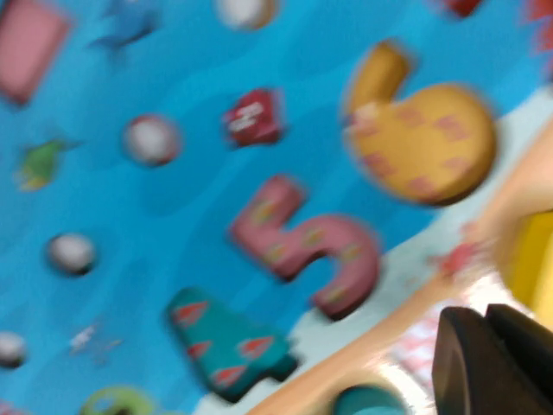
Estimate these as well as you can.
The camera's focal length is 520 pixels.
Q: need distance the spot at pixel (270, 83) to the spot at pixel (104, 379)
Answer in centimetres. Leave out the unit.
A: 8.8
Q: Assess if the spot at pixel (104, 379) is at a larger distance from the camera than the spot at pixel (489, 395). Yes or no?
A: Yes.
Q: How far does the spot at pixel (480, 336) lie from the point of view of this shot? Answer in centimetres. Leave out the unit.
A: 9.6
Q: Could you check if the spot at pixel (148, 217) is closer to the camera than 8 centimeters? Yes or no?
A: No.
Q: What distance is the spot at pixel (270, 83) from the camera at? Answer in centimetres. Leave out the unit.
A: 11.3
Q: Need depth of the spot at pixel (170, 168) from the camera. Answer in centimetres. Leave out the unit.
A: 11.9
